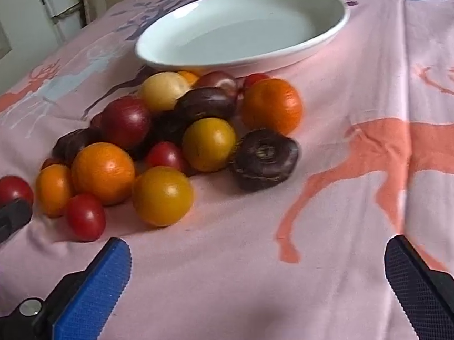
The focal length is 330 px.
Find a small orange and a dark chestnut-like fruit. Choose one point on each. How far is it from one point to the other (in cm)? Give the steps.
Small orange: pixel (272, 103), depth: about 22.0 cm
Dark chestnut-like fruit: pixel (266, 157), depth: about 20.2 cm
Difference across the image: about 3.7 cm
Depth difference = 22.0 - 20.2 = 1.8 cm
Straight-line distance = sqrt(difference across the image^2 + depth difference^2) = sqrt(3.7^2 + 1.8^2) = 4.1 cm
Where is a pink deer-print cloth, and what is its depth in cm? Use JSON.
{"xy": [258, 323], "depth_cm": 12.9}
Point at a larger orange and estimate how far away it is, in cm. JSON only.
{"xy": [103, 167], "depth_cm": 19.4}
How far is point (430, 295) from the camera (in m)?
0.076
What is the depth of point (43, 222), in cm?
20.3
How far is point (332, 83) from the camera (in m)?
0.286
